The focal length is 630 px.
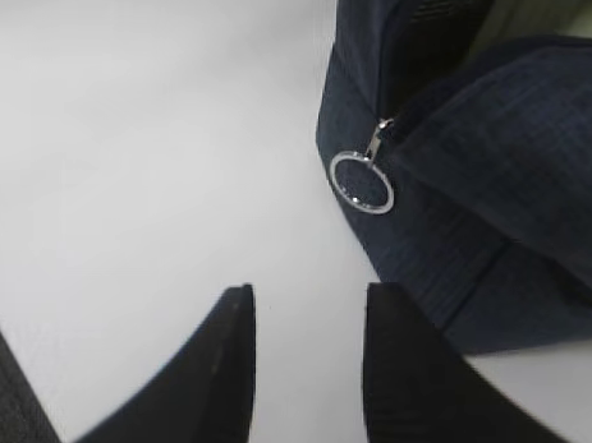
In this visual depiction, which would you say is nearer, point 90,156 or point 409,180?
point 409,180

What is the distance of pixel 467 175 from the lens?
15.3cm

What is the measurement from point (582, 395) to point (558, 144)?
0.489 feet

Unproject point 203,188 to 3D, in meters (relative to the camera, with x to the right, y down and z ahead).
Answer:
(-0.043, -0.016, 0.295)

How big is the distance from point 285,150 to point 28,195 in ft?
0.389

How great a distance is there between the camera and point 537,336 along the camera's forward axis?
229mm

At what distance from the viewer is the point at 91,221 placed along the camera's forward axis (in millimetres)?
283

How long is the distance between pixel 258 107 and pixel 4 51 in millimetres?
136

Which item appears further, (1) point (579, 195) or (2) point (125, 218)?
(2) point (125, 218)

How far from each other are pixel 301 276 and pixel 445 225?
0.076 m

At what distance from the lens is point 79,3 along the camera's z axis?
13.93 inches

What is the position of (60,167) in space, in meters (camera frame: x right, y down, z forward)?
(-0.109, -0.025, 0.297)

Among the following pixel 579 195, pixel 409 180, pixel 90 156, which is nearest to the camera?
pixel 579 195

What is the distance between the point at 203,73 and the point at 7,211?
0.386 ft

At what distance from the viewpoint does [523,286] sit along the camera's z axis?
21.0 cm

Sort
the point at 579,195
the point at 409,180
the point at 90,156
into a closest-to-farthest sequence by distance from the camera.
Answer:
1. the point at 579,195
2. the point at 409,180
3. the point at 90,156

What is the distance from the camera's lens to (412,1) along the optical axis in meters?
0.172

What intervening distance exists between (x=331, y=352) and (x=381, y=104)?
0.345 ft

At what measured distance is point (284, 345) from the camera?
25.7cm

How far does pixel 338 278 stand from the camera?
273 millimetres

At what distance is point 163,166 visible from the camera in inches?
11.81

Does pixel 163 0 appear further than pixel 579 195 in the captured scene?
Yes

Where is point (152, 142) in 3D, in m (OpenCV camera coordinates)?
(-0.069, -0.039, 0.307)
